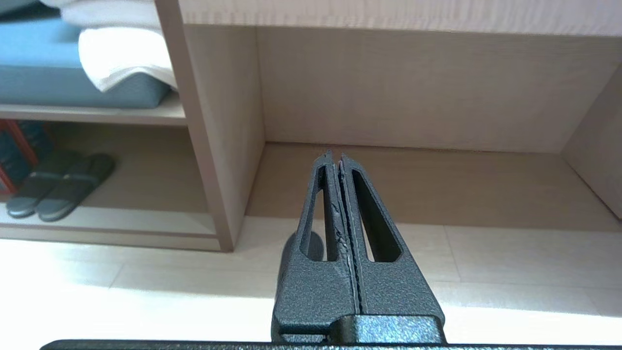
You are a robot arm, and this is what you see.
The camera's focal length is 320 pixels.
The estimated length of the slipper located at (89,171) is 26.1 cm.
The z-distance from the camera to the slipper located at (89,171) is 95.4 cm.
